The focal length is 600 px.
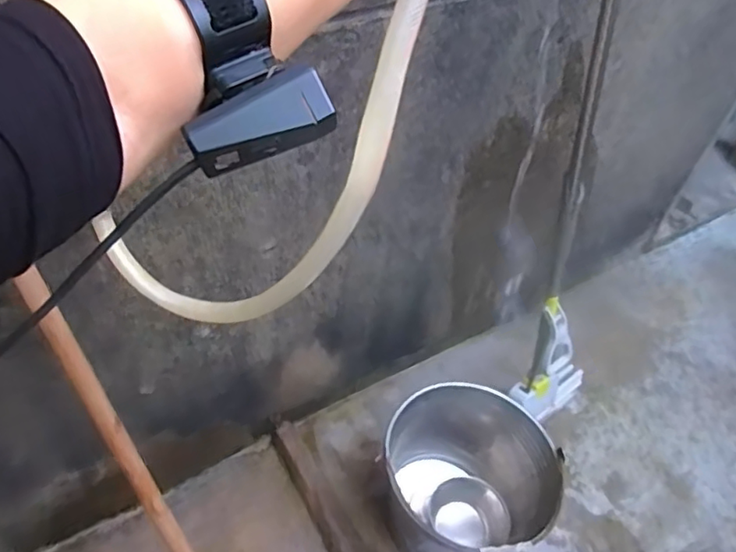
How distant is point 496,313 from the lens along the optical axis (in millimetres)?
1526

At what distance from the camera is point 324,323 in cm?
117.7

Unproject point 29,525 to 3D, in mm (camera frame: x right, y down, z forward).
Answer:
(-632, 465, 1070)

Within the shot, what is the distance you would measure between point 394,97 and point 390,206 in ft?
2.190

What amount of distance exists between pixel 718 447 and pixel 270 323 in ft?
3.899

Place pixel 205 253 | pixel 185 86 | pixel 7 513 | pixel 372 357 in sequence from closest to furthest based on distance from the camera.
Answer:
pixel 185 86
pixel 205 253
pixel 7 513
pixel 372 357

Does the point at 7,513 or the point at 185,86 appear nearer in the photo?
the point at 185,86

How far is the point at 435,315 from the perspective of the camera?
4.567ft

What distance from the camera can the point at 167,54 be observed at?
24.9 cm

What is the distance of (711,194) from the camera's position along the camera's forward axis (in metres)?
2.028

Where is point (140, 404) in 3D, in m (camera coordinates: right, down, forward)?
(-0.410, 0.230, 1.046)

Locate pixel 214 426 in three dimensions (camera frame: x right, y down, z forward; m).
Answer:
(-0.317, 0.308, 1.214)

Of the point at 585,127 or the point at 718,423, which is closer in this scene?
the point at 585,127

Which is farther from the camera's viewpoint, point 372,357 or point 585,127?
point 372,357

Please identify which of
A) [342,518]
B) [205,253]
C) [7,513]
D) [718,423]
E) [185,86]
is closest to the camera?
[185,86]

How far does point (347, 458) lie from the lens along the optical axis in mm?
1365

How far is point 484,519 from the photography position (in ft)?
3.960

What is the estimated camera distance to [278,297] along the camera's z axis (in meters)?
0.488

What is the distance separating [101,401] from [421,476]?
0.842 meters

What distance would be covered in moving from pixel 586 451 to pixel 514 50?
3.132 ft

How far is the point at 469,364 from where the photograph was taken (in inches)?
61.09

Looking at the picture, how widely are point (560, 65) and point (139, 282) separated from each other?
84.5 cm

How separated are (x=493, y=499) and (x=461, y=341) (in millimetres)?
472
